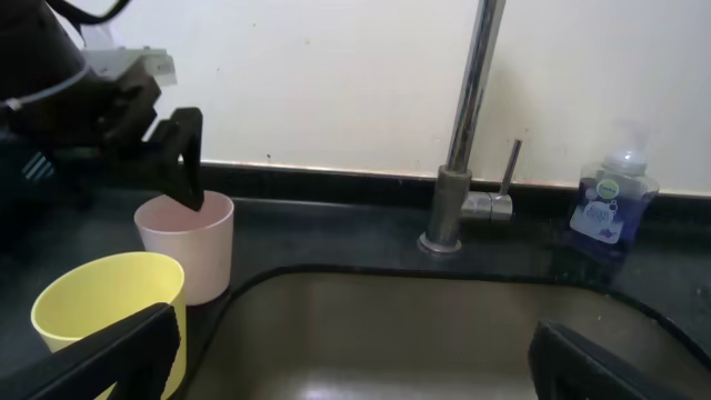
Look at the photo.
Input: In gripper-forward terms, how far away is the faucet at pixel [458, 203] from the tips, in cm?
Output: 28.2 centimeters.
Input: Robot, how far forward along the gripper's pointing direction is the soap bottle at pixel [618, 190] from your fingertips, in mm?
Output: 314 millimeters ahead.
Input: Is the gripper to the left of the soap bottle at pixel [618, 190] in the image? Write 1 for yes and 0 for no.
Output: 1
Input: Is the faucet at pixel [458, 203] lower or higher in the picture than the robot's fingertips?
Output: In the picture, the faucet at pixel [458, 203] appears higher than the robot's fingertips.
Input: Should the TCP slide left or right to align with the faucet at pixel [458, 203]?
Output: Confirmed: right.
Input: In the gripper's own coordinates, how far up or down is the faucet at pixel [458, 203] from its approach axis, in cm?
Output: The up/down move of the end effector in its own frame that lines it up with the faucet at pixel [458, 203] is 11.2 centimeters down.
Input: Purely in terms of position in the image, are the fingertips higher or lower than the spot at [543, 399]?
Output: The fingertips are higher in the image.
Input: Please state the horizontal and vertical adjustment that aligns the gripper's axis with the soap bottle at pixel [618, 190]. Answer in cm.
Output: Move the gripper 30.2 centimeters to the right and 11.0 centimeters down.
